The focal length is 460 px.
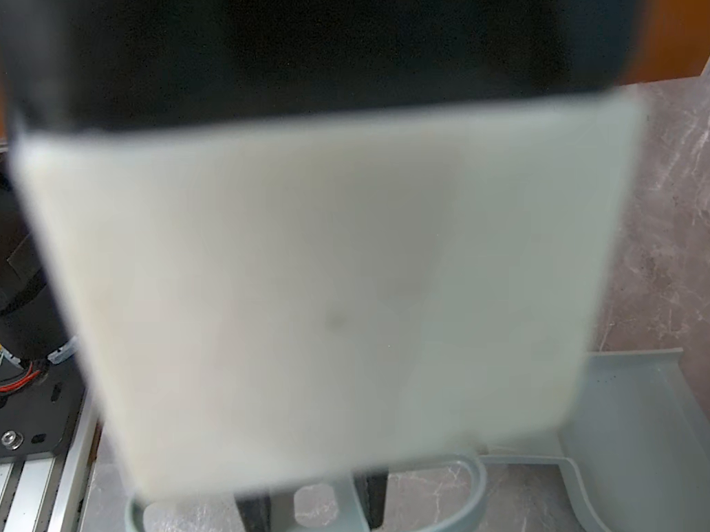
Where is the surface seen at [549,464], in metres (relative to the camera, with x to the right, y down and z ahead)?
(0.126, 0.122, 0.299)

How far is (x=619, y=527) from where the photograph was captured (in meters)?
0.27

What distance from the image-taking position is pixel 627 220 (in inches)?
17.41

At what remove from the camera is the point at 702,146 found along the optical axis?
0.51m

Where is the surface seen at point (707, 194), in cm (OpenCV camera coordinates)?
(33.4, -6.2, 46.0)

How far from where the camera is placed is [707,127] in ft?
1.74

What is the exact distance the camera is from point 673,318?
37.0 centimetres

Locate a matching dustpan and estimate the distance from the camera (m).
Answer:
(660, 468), 0.294 m

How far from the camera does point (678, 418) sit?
315mm

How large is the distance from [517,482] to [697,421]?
0.13m

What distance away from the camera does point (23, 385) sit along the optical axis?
0.34m

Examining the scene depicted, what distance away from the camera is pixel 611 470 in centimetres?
29.5
